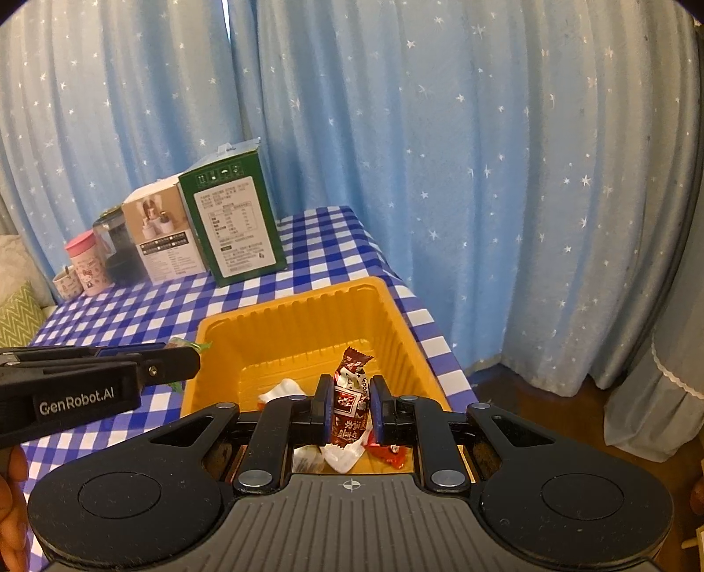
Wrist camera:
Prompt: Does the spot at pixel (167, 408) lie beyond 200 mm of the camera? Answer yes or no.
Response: Yes

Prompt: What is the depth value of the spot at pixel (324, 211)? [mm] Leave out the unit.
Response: 751

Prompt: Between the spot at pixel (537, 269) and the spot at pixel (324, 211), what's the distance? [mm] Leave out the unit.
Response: 630

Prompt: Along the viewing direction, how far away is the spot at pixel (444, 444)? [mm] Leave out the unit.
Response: 69

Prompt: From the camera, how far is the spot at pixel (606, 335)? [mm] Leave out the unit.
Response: 881

